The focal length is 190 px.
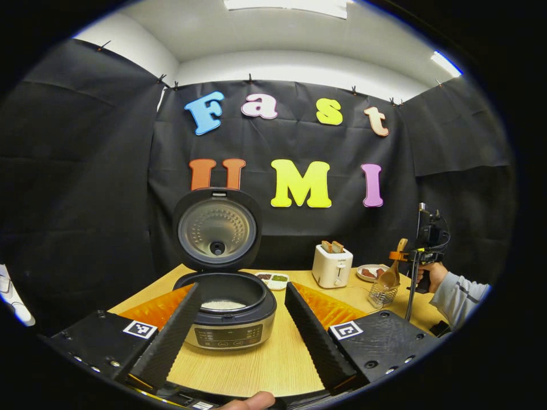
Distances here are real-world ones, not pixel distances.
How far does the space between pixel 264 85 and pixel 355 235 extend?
128.8 centimetres

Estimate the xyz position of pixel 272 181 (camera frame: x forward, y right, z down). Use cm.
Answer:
(100.5, -0.6, -14.6)

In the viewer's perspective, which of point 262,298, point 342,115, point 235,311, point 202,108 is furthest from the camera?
point 342,115

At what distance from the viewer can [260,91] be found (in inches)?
40.11

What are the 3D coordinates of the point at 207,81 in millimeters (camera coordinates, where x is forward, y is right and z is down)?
(976, -445, -1042)

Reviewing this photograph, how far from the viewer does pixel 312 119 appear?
41.11 inches

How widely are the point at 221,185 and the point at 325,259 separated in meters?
0.680

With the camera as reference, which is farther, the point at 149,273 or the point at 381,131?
the point at 381,131

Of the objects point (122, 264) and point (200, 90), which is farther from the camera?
point (200, 90)

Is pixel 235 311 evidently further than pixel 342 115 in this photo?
No

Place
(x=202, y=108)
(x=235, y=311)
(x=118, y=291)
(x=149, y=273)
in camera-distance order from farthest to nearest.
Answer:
(x=202, y=108) > (x=149, y=273) > (x=118, y=291) > (x=235, y=311)

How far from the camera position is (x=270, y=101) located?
3.347 ft

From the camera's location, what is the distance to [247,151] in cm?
99.2

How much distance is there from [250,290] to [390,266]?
1.120 metres

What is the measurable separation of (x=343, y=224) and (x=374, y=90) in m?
1.361

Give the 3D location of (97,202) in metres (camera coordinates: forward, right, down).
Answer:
(0.544, -0.809, -0.015)

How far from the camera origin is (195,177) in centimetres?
93.8

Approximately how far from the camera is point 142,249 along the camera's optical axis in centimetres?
79.7

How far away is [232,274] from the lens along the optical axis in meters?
0.434

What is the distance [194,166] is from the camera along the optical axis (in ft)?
3.087

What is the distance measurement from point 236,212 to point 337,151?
90.3 centimetres

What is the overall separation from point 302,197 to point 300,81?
1010 mm

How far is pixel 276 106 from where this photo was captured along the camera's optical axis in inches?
40.38
